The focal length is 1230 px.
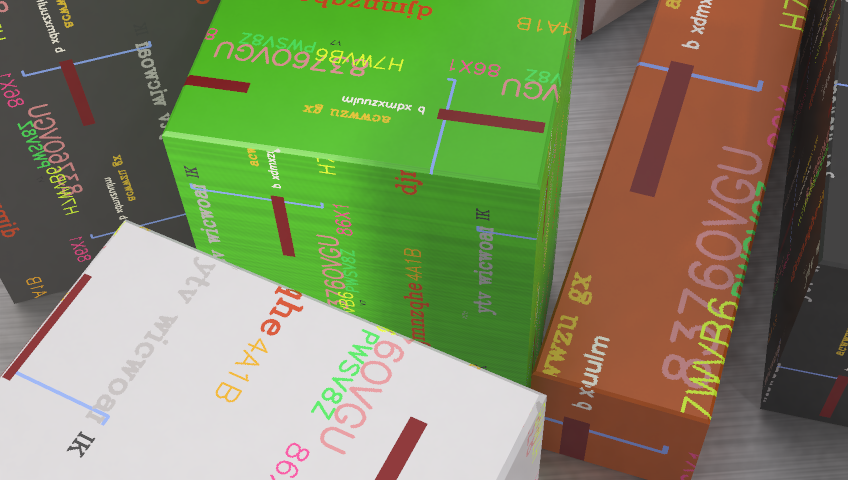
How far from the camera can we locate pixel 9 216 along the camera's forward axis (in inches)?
13.43

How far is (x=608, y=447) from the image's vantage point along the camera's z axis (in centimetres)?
32.5

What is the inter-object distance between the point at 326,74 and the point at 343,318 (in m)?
0.099

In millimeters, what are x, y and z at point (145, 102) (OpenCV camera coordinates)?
(-73, -36, 323)

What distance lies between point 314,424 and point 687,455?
178 mm

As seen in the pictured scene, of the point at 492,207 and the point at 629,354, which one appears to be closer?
the point at 492,207

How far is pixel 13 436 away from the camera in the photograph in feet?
0.520

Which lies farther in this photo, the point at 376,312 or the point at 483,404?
the point at 376,312

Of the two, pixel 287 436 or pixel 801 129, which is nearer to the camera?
pixel 287 436

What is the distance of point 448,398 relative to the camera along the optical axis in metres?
0.160

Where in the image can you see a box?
[387,160]

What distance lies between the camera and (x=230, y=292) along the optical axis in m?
0.171

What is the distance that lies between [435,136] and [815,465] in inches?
6.28

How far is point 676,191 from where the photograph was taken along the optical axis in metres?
0.340

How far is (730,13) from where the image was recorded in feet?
1.246

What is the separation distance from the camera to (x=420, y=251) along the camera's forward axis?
10.31 inches

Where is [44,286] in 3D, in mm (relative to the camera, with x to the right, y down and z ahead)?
(-114, 14, 369)

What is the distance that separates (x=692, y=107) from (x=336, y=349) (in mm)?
219
